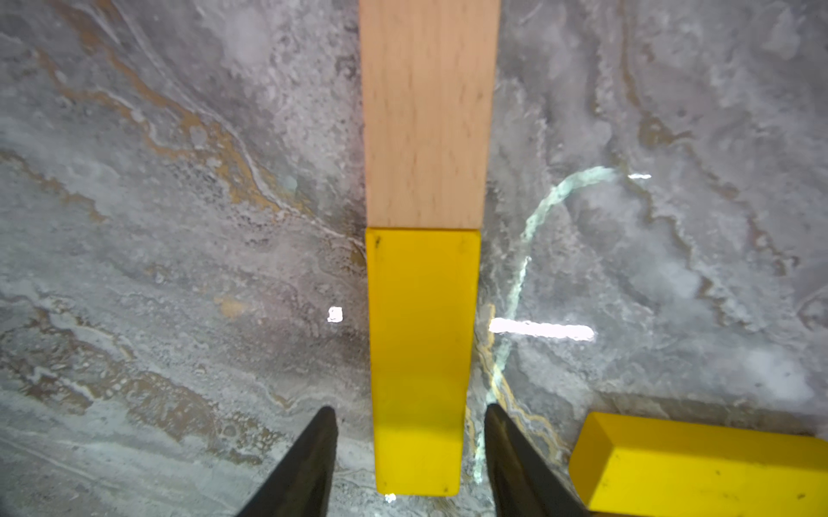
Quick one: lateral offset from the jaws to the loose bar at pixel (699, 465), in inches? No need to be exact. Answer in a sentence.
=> Measured sideways from the fingers, the position of the loose bar at pixel (699, 465) is 4 in right.
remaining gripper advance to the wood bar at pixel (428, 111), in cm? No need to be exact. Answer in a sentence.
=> Projected onto the approach axis, the distance from the fingertips to the wood bar at pixel (428, 111) comes to 1 cm.
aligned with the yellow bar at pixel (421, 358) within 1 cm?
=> No
